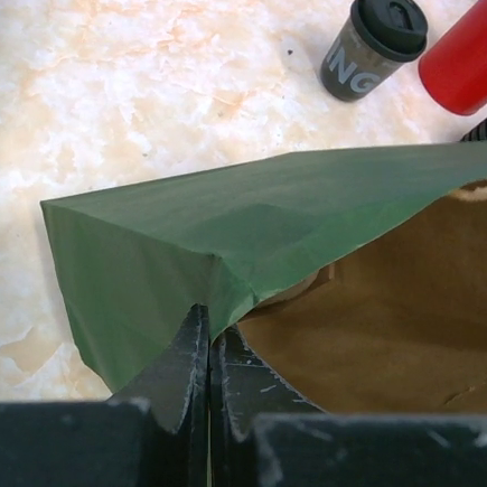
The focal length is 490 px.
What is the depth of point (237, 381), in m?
0.09
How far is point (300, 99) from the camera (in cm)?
54.8
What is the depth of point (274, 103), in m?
0.53
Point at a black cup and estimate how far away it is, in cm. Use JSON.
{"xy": [382, 38], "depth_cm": 47.9}
